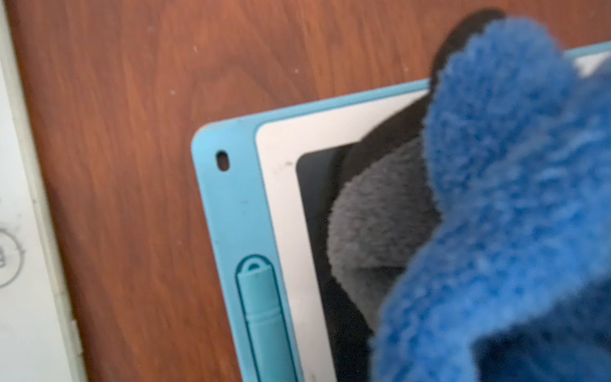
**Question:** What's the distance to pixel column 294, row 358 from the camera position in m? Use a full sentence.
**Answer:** As far as I can tell, pixel column 294, row 358 is 0.094 meters from the camera.

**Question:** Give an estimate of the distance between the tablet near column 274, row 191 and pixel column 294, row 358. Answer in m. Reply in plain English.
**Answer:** Straight-line distance, the tablet near column 274, row 191 to pixel column 294, row 358: 0.043 meters.

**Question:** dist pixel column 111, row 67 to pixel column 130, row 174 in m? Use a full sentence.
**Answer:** As the crow flies, pixel column 111, row 67 to pixel column 130, row 174 is 0.025 meters.

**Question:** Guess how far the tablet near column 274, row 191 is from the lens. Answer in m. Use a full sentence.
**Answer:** The distance between the camera and the tablet near column 274, row 191 comes out to 0.093 meters.

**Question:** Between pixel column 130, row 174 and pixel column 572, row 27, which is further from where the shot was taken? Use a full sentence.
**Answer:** Of pixel column 572, row 27 and pixel column 130, row 174, the more remote from the camera is pixel column 572, row 27.

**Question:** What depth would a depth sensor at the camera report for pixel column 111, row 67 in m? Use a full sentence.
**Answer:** Pixel column 111, row 67 has a depth from the camera of 0.089 meters.

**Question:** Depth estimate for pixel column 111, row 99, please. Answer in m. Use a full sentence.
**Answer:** The distance between the lens and pixel column 111, row 99 is 0.089 meters.

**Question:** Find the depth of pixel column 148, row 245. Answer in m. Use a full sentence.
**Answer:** The distance between the camera and pixel column 148, row 245 comes out to 0.090 meters.

